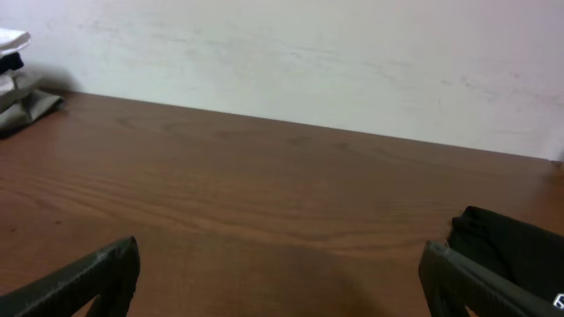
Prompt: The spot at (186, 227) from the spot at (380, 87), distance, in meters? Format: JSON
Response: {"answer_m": 0.447}

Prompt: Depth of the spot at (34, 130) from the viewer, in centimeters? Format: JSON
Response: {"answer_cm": 47.1}

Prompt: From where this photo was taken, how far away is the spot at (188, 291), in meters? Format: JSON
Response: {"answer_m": 0.260}

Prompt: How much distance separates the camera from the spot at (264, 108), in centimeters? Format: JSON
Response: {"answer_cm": 61.3}

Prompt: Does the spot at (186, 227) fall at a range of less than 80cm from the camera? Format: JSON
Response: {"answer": true}

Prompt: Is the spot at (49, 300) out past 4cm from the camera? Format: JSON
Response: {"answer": true}

